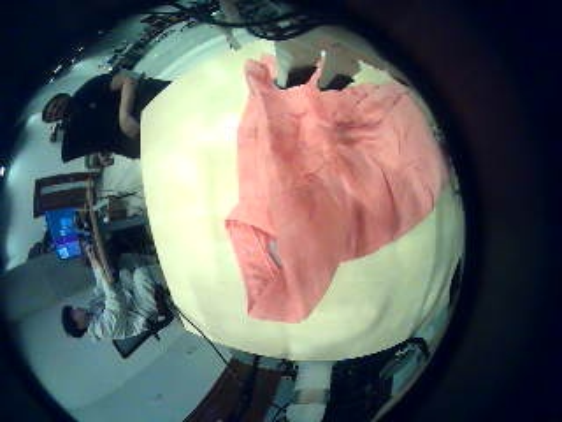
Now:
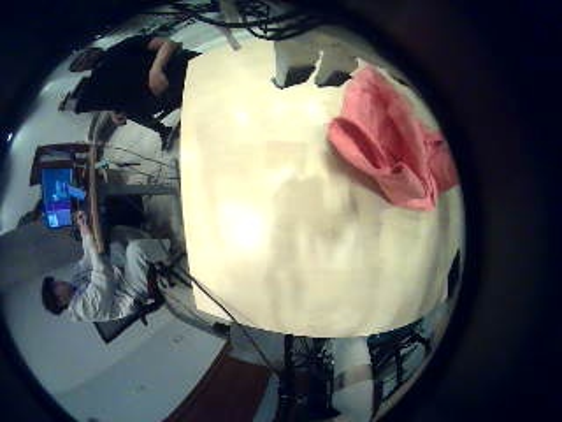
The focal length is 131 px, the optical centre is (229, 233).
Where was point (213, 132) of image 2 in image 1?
[165, 204]
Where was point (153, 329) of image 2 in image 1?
[166, 343]
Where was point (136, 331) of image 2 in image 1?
[150, 346]
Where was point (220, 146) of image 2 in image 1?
[171, 218]
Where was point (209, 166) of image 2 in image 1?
[168, 233]
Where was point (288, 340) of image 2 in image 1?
[256, 358]
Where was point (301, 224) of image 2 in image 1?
[233, 282]
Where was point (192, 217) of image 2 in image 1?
[166, 268]
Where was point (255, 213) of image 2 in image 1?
[202, 272]
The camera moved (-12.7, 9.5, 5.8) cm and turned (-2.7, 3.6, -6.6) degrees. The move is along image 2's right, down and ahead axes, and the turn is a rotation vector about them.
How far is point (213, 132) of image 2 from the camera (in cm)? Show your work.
Same point in image 1: (165, 204)
Lens distortion: too large to triangulate
Depth by eye ≈ 21.2 cm
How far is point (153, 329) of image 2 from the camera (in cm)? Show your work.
Same point in image 1: (166, 343)
Lens distortion: too large to triangulate
Depth by eye ≈ 136.4 cm
